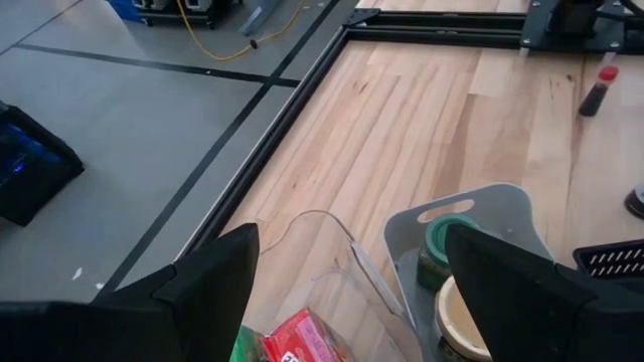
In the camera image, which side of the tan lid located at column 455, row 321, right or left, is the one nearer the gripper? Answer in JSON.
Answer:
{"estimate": "left"}
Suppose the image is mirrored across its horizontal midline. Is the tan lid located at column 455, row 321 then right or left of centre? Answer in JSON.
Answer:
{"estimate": "right"}
